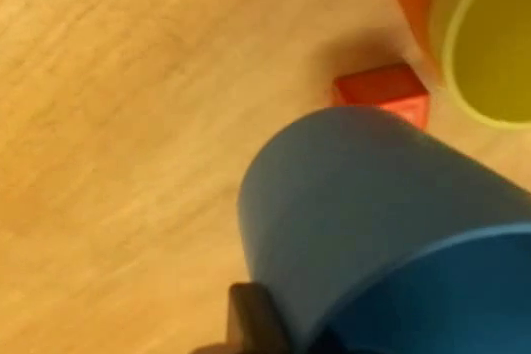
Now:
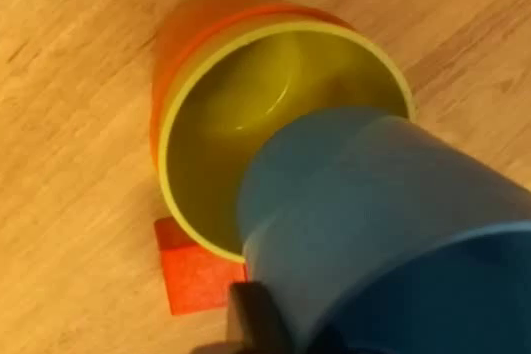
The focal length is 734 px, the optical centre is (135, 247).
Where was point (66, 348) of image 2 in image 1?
[229, 200]
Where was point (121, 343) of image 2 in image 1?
hidden
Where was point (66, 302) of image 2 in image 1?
[236, 158]
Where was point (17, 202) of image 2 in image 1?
[206, 64]
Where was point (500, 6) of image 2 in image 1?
out of view
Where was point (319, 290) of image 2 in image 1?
on the gripper
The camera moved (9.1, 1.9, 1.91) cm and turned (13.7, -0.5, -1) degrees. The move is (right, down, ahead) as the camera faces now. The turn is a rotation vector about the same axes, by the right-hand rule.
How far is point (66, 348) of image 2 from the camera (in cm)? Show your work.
In image 1: (229, 200)
Lens distortion: small
Corrected for the turn = (229, 200) rotated by (-13.7, 0.5, 1) degrees = (236, 379)
Parallax in x = 236 - 66 = 170 px
Pixels from centre = 236 - 135 = 101 px
Depth = (focal length · move right - pixels from centre · move ahead) / parallax = (734 · 9.1 - 101 · 1.91) / 170 = (6679.4 - 192.91) / 170 = 6486.49 / 170 = 38.2 cm
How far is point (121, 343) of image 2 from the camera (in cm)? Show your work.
In image 1: hidden, so can't triangulate
Depth ≈ 38.2 cm
